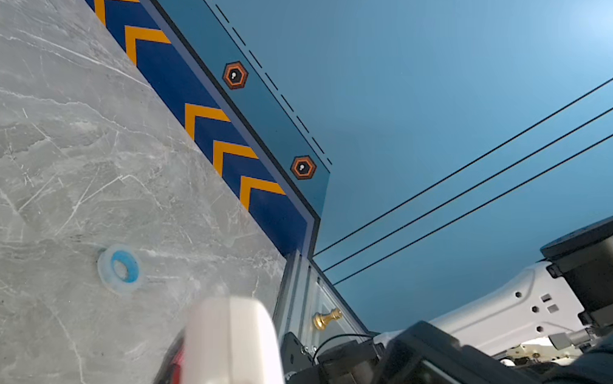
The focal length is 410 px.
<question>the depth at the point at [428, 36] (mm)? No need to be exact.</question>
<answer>672mm.</answer>
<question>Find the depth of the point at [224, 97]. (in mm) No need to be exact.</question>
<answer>It's 726mm away.</answer>
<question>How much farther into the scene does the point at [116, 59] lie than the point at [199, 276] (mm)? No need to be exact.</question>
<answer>Close to 88mm.</answer>
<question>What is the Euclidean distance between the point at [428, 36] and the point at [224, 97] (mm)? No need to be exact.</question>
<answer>Around 336mm, point to point.</answer>
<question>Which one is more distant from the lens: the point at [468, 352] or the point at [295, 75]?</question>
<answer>The point at [295, 75] lies farther out.</answer>
